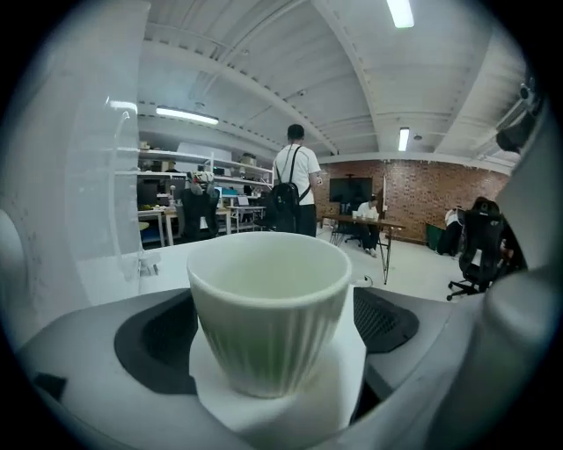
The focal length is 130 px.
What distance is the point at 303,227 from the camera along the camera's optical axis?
1.22m

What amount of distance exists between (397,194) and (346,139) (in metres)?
2.46

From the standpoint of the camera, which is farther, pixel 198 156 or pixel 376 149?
pixel 376 149

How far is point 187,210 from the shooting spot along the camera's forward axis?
150.5cm

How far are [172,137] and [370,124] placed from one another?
5047mm

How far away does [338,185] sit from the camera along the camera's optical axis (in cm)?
396.9

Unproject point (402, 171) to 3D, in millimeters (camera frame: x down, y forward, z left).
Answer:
(-1774, 3293, -3909)

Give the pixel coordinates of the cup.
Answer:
(269, 315)

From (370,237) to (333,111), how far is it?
3003 millimetres

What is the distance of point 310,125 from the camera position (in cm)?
297.7

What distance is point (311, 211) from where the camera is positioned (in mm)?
1229

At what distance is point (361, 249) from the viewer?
115.40 inches

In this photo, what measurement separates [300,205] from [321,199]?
14.582ft

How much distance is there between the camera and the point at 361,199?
139.19 inches

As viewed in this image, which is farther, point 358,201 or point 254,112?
point 358,201

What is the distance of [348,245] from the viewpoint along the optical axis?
3.20 meters

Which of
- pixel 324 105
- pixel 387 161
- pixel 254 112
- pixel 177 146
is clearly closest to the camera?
pixel 324 105

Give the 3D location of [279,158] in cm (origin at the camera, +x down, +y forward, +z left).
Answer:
(-68.8, 126.9, 3.2)
